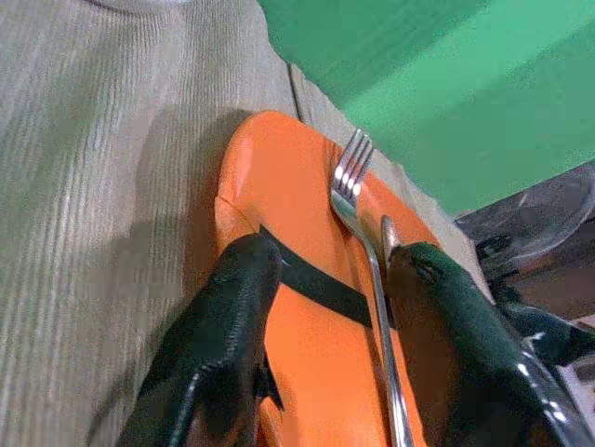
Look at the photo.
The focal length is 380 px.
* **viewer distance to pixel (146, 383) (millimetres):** 65
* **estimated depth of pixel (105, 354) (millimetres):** 86
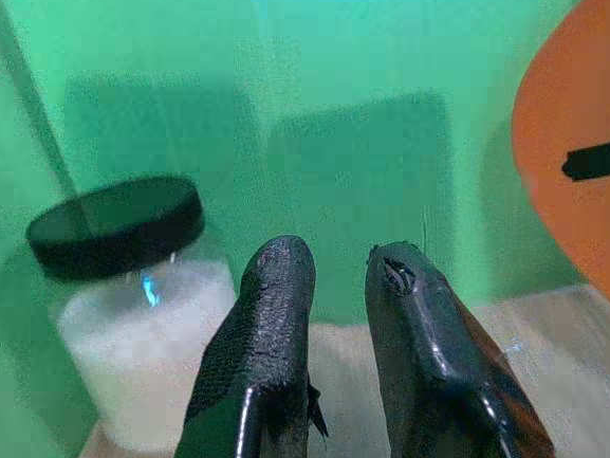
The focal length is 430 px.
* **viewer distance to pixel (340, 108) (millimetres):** 303
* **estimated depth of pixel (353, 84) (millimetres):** 296
